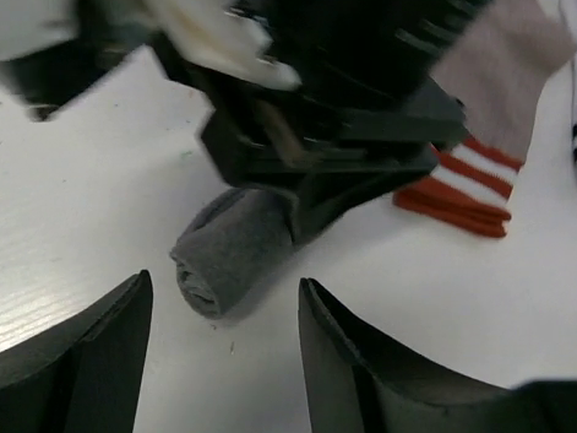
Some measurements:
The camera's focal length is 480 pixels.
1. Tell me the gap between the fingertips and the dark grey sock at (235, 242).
around 2.6 inches
